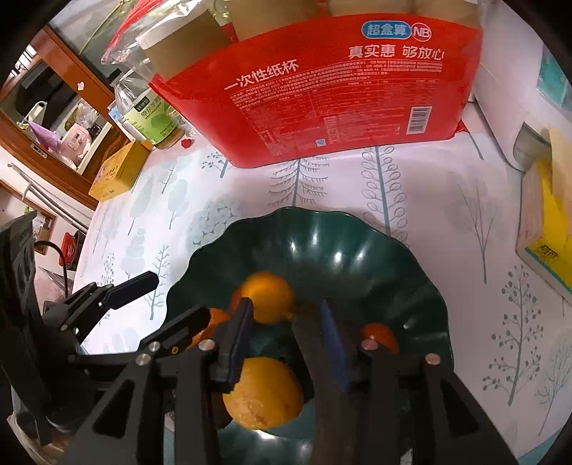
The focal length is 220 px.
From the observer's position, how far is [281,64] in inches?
4.25

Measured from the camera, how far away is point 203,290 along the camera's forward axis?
18.6cm

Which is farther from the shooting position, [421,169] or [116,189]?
[116,189]

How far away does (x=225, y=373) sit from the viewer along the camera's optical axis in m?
0.066

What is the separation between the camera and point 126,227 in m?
0.302

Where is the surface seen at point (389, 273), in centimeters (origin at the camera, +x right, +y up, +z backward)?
(7.2, -1.9, -13.9)

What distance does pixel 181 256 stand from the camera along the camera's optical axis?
0.759ft

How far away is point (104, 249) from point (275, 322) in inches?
15.20

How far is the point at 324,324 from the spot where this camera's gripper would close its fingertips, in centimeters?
3.0

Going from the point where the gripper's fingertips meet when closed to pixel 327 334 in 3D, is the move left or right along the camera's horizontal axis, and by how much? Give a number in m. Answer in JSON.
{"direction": "right", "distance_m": 0.018}

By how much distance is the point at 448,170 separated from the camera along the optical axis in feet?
0.543

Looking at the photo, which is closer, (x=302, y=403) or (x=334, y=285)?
(x=302, y=403)

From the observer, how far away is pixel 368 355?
0.232ft

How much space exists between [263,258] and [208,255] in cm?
5.2

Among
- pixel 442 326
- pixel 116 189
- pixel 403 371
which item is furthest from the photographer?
pixel 116 189

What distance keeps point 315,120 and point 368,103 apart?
0.049 metres

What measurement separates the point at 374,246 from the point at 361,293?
3.6 centimetres

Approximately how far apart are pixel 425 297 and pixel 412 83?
160 millimetres

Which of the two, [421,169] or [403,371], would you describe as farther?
[421,169]

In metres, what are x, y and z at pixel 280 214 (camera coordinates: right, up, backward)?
(-0.006, 0.025, -0.174)

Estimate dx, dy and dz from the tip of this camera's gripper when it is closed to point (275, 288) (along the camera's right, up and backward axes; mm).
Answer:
(-9, 8, -12)

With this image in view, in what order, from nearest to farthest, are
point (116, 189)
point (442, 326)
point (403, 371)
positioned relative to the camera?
point (403, 371) < point (442, 326) < point (116, 189)

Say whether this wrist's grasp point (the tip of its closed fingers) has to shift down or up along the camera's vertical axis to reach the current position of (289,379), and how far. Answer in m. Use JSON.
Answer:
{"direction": "down", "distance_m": 0.044}

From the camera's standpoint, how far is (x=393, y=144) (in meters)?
0.195

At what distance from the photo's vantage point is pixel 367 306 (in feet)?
0.481

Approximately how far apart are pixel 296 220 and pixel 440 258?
0.123m

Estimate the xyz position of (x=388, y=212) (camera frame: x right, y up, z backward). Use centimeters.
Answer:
(8.8, 2.9, -17.4)
